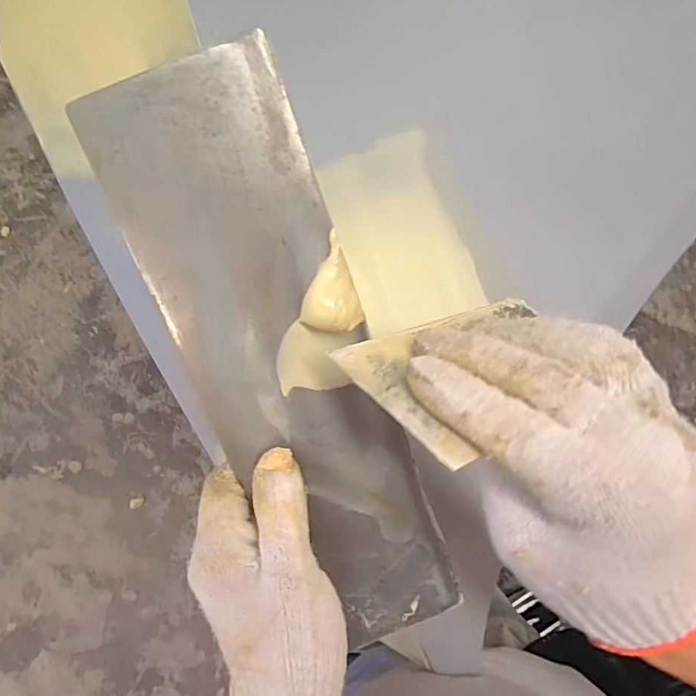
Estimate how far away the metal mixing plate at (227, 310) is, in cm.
24.5
